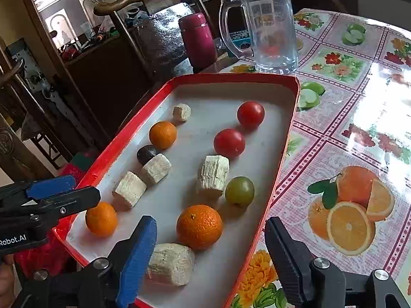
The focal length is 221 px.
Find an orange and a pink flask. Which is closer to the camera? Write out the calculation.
Orange: at (200, 226), depth ~ 15.7 cm
Pink flask: at (197, 37), depth ~ 44.9 cm
Comparison: 15.7 < 44.9
Answer: orange
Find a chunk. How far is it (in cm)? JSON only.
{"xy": [170, 263], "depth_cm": 14.1}
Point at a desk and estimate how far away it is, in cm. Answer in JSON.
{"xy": [382, 139], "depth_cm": 19.6}
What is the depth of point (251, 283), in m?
0.147
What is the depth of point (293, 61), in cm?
32.0
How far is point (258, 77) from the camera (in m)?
0.291
